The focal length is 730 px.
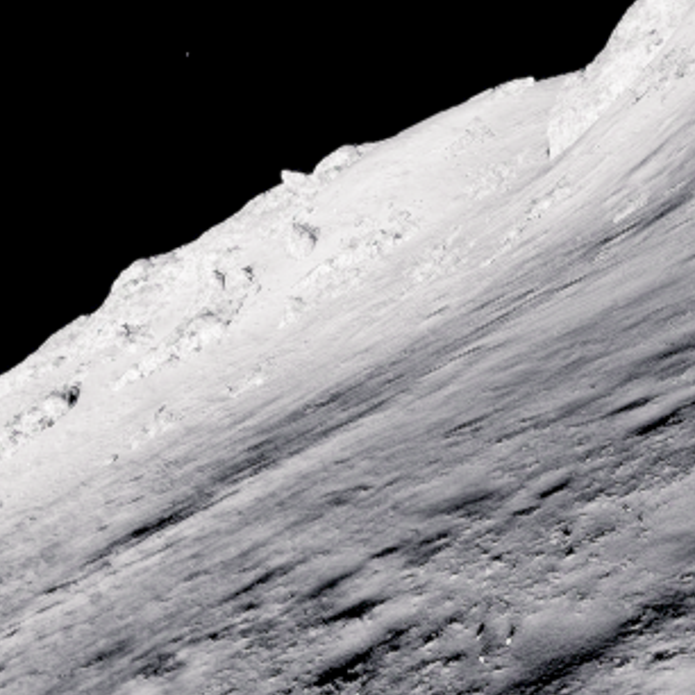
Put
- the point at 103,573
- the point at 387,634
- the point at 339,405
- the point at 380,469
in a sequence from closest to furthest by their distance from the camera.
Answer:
the point at 387,634, the point at 380,469, the point at 103,573, the point at 339,405

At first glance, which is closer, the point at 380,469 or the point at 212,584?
the point at 212,584

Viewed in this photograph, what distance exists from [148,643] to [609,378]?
740cm

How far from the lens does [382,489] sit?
1071 centimetres

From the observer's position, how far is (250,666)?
6858mm

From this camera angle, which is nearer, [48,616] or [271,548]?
[271,548]

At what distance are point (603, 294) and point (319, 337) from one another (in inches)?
1254

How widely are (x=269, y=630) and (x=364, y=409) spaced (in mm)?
14416

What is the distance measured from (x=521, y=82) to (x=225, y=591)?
229 feet

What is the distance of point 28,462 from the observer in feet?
196

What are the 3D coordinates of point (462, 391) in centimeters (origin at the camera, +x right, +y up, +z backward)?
(250, -102, -1556)

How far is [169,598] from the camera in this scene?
11642mm

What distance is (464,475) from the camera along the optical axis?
29.9 feet

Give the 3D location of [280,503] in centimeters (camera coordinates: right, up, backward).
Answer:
(-130, -314, -1432)

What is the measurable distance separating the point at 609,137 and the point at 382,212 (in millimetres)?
21638

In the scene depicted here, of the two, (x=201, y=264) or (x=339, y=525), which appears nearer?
(x=339, y=525)

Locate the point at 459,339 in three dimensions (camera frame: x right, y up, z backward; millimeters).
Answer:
(4088, 152, -26143)

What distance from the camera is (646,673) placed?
11.9 ft

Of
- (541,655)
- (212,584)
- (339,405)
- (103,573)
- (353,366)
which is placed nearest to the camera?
(541,655)

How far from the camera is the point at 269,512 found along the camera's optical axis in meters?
14.1

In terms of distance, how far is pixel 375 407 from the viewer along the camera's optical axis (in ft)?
68.7

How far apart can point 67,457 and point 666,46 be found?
4927cm

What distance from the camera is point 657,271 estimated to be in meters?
17.3
